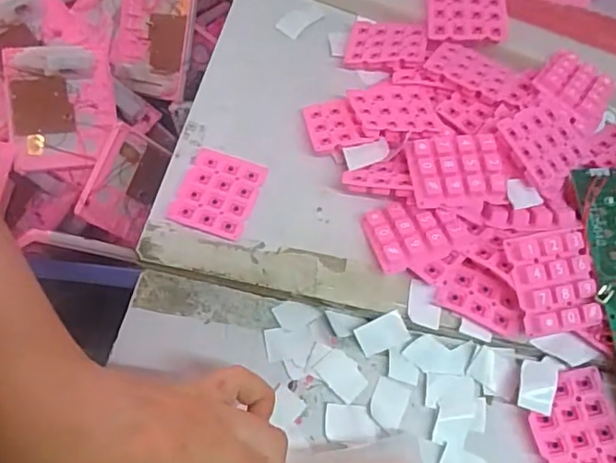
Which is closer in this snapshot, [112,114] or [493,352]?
[493,352]

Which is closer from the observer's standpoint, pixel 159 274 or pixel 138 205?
pixel 159 274

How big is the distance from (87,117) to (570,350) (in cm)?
63.9

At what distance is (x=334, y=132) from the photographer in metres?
0.386

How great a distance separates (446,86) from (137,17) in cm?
54.9

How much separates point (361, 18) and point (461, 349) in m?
0.276

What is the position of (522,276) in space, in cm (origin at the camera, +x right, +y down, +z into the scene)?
(12.4, 2.6, 32.5)

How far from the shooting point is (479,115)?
0.400m

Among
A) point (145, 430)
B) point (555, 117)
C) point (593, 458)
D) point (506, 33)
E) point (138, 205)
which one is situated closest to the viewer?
point (145, 430)

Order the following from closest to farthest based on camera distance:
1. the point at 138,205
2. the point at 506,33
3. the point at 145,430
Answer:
the point at 145,430
the point at 506,33
the point at 138,205

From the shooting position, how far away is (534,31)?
1.420 feet

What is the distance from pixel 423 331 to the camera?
1.120 ft

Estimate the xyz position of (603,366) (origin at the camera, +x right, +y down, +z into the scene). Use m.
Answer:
(0.179, 0.082, 0.340)

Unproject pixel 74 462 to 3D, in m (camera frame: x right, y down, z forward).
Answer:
(-0.089, 0.088, 0.208)

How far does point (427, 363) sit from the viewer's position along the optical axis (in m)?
0.342

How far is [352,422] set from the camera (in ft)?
1.061

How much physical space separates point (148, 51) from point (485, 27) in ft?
1.712

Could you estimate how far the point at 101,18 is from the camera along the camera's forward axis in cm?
81.8

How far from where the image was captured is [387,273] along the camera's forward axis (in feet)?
1.136

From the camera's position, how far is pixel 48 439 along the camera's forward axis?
0.213 m

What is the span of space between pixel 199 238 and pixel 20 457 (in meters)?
0.172

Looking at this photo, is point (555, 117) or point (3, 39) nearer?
point (555, 117)

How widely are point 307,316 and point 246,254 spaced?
5.5 centimetres
